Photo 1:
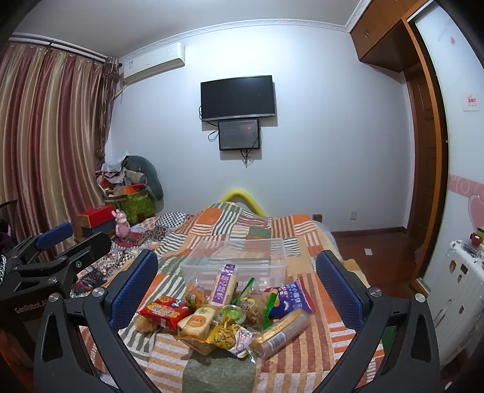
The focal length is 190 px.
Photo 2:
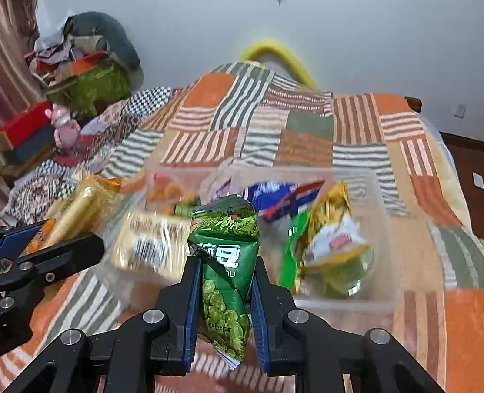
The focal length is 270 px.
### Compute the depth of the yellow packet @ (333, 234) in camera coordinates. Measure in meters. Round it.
About 0.2 meters.

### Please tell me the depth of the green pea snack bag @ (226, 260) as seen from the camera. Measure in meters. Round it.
About 0.1 meters.

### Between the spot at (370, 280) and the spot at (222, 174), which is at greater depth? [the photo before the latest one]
The spot at (222, 174).

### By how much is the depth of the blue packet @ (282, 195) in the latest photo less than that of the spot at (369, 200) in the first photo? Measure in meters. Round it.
1.4 meters.

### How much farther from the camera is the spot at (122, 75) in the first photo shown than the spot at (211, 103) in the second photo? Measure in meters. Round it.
1.0 meters.

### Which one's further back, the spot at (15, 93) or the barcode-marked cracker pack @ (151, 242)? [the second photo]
The spot at (15, 93).

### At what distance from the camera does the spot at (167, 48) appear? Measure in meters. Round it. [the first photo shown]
About 1.5 meters.

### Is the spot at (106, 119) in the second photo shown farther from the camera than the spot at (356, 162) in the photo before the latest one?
No.

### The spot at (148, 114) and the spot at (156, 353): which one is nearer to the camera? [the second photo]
The spot at (156, 353).

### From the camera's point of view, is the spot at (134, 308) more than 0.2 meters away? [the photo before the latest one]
No.

